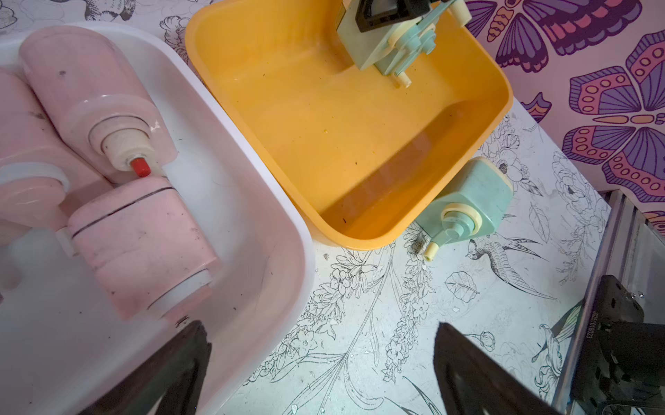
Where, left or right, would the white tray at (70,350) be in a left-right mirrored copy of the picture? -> Right
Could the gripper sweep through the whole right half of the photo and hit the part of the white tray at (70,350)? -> No
